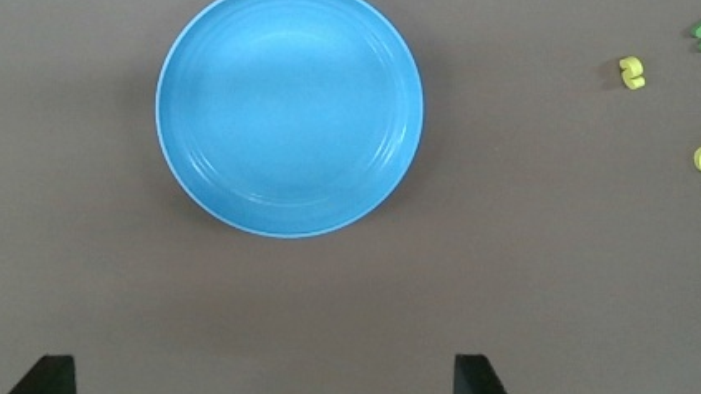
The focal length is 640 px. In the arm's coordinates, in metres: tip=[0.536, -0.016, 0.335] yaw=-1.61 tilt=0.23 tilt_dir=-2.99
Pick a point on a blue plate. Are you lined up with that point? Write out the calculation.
Blue plate: pixel (289, 110)
Going straight down, the gripper lands at: (272, 73)
Gap right in the image: about 0.011 m
Gap up in the image: about -0.028 m
Image right, in the arm's axes = (cos(yaw), sin(yaw)) = (cos(-1.61), sin(-1.61)) = (-0.039, -0.999)
Image up, in the arm's axes = (-sin(yaw), cos(yaw)) = (0.999, -0.039)
Move = gap right * image right + gap up * image up = 0.011 * (-0.039, -0.999) + (-0.028) * (0.999, -0.039) = (-0.028, -0.010) m
New position = tip + move = (0.536, -0.016) + (-0.028, -0.010) = (0.508, -0.026) m
Distance to move = sqrt((-0.028)^2 + (-0.010)^2) = 0.030 m
Lined up (within 0.02 m)? 0.030 >= 0.02, so no
